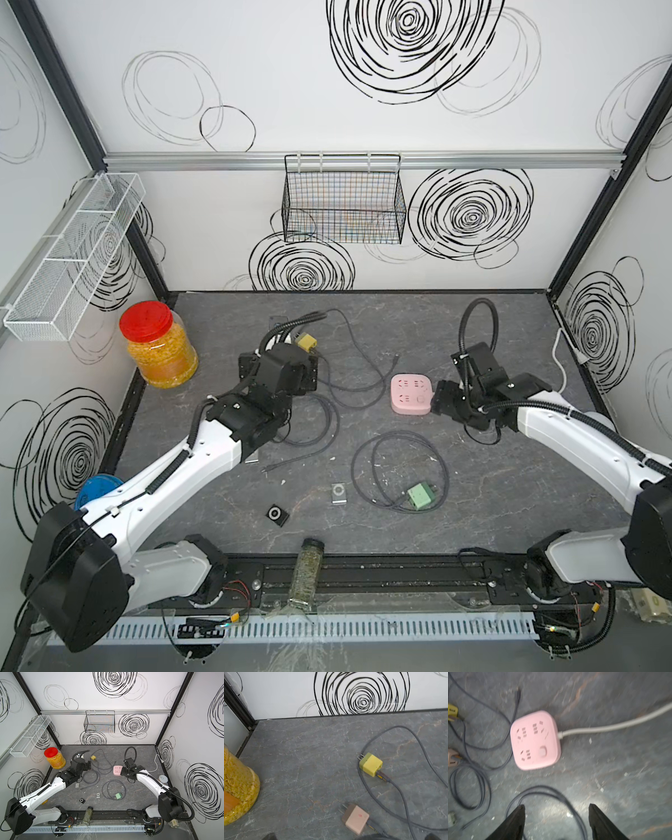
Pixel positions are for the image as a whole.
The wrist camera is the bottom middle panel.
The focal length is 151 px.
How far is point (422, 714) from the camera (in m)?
0.49
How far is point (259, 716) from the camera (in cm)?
58.8
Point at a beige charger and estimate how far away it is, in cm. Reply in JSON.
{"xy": [355, 821], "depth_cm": 29.3}
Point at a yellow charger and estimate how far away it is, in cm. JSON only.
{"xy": [370, 765], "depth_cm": 36.5}
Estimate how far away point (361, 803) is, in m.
0.34
